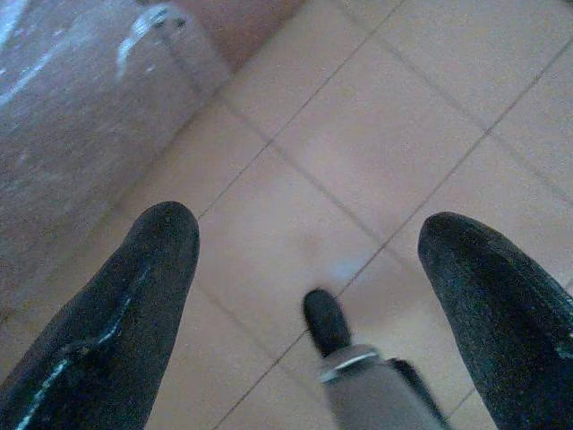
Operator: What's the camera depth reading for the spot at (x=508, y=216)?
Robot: Close to 66.8cm.
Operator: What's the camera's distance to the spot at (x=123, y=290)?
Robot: The depth is 6.3cm.
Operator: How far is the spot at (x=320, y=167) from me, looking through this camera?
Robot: The depth is 69.4cm.
